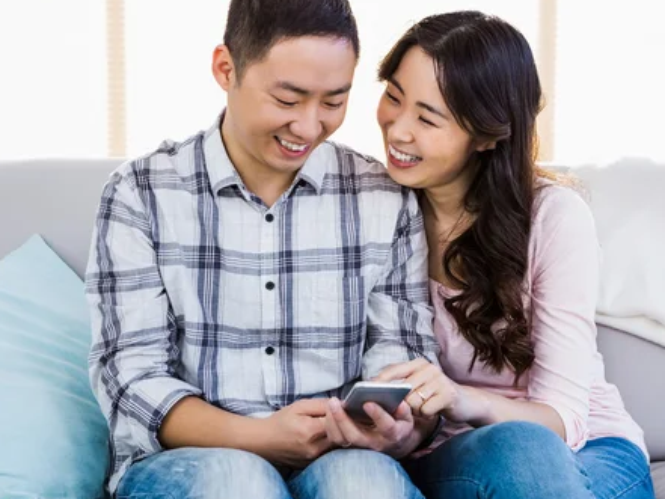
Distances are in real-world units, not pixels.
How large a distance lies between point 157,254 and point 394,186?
0.38m

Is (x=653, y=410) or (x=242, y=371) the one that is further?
(x=653, y=410)

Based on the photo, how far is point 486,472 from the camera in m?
1.37

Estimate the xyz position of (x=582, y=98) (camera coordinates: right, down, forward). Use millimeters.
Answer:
(814, -490, 3445)

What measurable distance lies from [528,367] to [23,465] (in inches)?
29.6

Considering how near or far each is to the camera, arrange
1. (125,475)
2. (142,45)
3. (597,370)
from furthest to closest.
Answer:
1. (142,45)
2. (597,370)
3. (125,475)

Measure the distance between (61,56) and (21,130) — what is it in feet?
0.93

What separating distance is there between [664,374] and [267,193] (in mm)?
784

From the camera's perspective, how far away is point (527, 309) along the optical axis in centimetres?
167

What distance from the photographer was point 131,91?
3.55 m

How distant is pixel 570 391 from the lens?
1.60m

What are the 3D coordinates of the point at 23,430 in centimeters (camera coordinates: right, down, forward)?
(-43, 25, 151)

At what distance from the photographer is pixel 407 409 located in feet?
4.69

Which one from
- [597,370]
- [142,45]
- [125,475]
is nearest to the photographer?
[125,475]

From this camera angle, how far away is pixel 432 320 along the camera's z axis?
1.68 meters

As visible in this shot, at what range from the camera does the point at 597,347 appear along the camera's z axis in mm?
1885

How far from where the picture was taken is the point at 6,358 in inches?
63.7

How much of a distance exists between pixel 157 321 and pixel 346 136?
201cm

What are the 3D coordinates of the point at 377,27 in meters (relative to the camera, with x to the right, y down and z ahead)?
(0.15, -0.71, 3.43)

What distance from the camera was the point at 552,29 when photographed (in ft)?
11.2

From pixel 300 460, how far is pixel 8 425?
41cm

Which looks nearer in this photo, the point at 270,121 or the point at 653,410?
the point at 270,121

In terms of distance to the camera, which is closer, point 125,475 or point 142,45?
point 125,475
